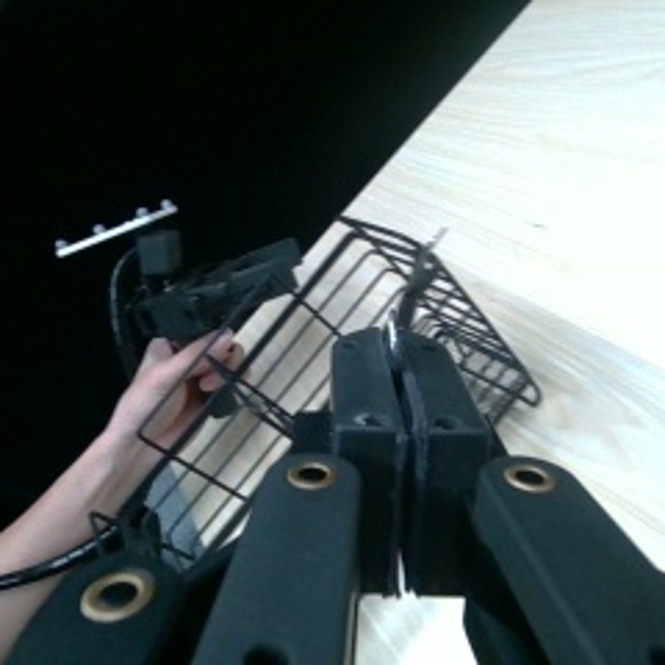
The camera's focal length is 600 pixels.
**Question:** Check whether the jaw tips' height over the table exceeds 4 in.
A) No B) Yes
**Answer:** B) Yes

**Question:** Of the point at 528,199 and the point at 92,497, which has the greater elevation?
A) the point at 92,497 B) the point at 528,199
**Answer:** A) the point at 92,497

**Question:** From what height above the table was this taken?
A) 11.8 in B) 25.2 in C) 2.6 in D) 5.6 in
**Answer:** A) 11.8 in

